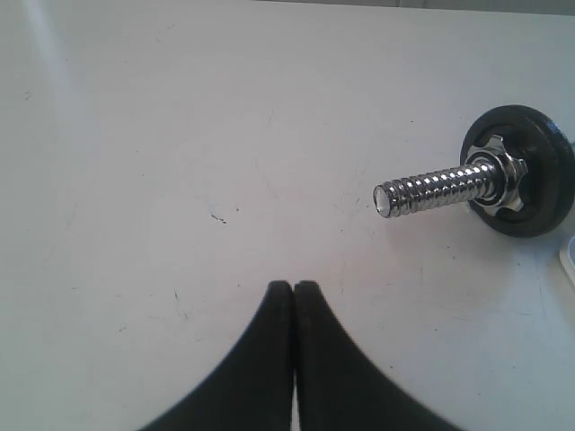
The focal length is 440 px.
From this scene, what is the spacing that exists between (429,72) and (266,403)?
0.510m

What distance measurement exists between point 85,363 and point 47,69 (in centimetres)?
34.8

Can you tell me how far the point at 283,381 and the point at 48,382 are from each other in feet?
0.701

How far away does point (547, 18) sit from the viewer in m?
0.667

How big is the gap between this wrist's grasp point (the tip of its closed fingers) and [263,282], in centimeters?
16.9

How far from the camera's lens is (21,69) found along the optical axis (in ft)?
1.528

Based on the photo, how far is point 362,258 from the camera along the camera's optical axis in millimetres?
305

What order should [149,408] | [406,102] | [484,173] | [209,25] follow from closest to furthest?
[149,408]
[484,173]
[406,102]
[209,25]

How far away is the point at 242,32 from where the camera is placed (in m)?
0.564

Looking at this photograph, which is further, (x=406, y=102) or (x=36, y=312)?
(x=406, y=102)

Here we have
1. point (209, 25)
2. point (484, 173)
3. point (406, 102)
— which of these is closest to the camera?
point (484, 173)

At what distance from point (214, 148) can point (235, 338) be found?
182 mm

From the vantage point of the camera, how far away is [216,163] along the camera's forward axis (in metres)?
0.371

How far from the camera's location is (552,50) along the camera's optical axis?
57.8cm

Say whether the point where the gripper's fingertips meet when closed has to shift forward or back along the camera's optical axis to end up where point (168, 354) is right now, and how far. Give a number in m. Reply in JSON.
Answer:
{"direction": "forward", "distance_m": 0.128}

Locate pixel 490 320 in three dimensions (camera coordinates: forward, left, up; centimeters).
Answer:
(27.6, -12.6, -7.7)

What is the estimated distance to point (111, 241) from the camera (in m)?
0.304

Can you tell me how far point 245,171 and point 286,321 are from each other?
279 mm

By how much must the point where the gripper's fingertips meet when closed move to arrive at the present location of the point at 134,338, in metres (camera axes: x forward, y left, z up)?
(0.134, 0.088, -0.049)

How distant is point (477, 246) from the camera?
0.320 m

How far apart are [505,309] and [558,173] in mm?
90

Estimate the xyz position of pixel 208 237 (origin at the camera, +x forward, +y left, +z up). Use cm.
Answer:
(31.1, 5.4, -2.9)

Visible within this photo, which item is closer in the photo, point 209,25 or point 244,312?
point 244,312

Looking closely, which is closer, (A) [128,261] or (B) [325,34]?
(A) [128,261]

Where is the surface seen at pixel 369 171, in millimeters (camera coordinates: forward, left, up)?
(374, -71, 20)

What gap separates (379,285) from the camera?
29.0cm

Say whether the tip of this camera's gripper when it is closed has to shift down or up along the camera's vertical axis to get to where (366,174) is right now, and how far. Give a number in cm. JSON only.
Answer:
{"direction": "up", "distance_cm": 4.9}
